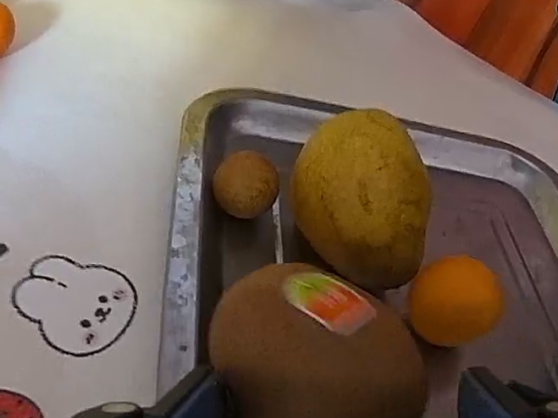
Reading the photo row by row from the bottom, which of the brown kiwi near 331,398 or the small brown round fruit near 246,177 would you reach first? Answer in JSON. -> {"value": "the brown kiwi"}
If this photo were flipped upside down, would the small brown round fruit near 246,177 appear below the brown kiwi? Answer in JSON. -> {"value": "yes"}
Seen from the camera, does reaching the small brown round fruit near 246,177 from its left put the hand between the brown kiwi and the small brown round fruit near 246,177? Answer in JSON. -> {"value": "no"}
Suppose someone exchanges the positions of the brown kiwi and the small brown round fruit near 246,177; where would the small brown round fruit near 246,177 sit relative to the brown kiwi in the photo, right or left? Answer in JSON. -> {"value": "right"}
